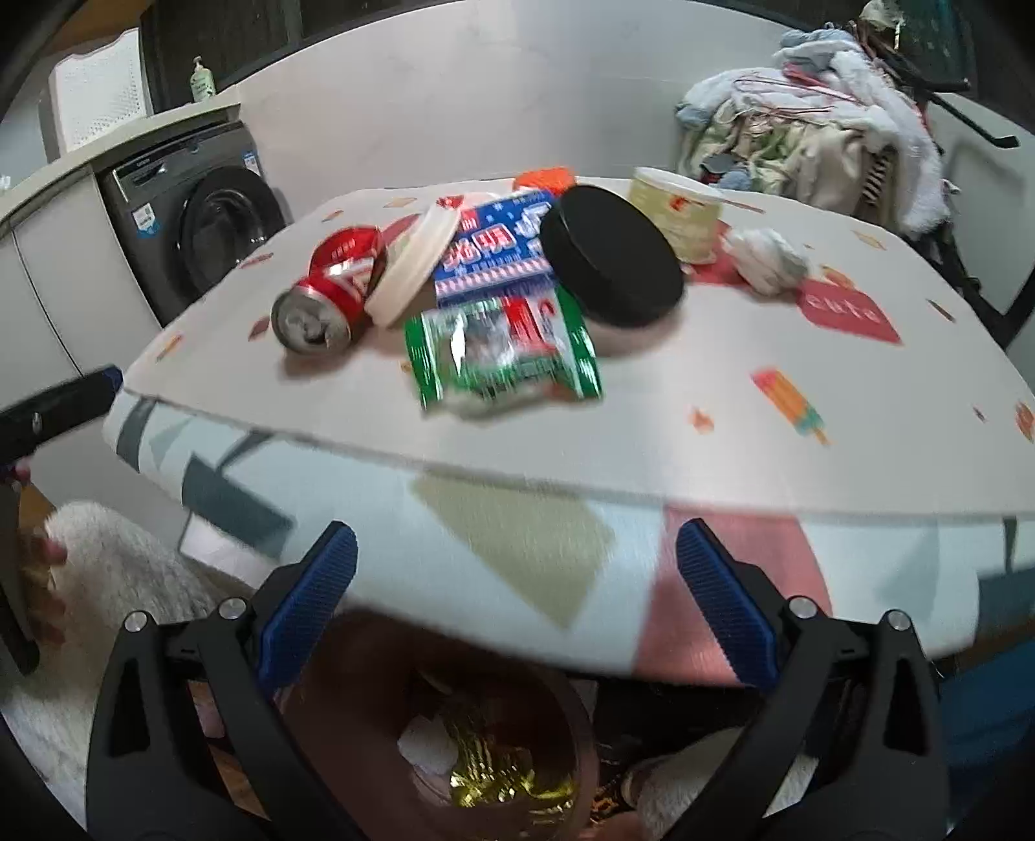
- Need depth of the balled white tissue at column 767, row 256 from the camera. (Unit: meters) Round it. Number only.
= 0.21
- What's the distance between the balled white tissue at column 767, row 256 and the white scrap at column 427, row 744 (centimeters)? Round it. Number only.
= 58
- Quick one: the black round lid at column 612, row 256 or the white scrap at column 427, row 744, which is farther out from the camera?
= white scrap
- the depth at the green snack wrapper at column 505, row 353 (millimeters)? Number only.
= 188
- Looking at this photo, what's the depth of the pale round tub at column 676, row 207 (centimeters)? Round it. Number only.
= 23
